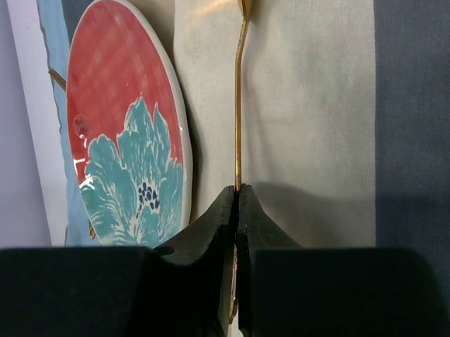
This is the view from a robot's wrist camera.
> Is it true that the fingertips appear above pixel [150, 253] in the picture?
Yes.
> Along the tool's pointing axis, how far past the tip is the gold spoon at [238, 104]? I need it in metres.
About 0.028 m, forward only.
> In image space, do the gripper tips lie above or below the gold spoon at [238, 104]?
In the 2D image, the gripper tips are below the gold spoon at [238, 104].
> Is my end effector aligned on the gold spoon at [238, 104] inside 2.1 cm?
no
